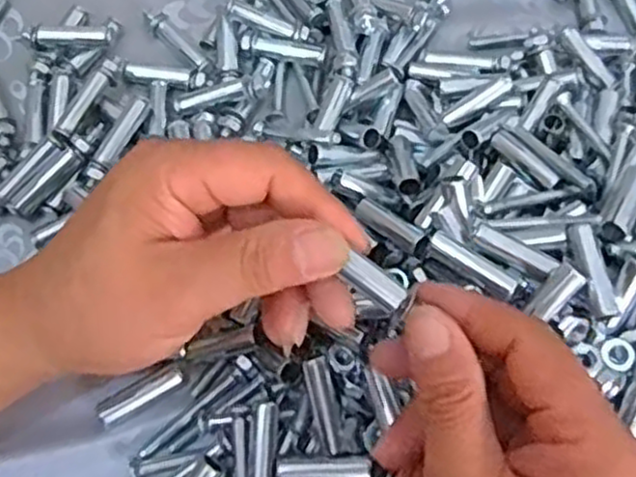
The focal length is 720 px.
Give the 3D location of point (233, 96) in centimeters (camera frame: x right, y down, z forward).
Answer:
(-4.7, -7.9, 38.8)

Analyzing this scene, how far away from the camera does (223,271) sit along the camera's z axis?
248 millimetres

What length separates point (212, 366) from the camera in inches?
13.68

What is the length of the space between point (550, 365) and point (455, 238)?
0.08 metres

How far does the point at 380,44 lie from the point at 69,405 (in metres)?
0.25

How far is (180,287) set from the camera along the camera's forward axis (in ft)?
0.81

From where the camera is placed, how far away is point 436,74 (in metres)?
0.40

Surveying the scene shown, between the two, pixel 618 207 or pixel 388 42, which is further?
pixel 388 42

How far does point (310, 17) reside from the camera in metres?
0.41

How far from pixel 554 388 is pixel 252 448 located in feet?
0.44

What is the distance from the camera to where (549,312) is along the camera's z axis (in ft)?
1.00

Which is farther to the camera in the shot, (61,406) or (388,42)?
(388,42)

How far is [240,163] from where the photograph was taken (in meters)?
0.26

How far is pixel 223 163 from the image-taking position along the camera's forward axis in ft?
0.83

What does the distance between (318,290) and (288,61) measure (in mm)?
181

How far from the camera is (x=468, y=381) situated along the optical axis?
0.816ft

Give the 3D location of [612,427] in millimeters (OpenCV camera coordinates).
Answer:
(89, 55, 236)

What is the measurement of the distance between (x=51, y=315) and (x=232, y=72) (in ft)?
0.61

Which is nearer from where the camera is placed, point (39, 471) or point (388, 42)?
point (39, 471)

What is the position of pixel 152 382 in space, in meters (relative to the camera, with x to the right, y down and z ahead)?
(-0.076, 0.063, 0.341)

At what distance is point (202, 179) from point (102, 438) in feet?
0.49
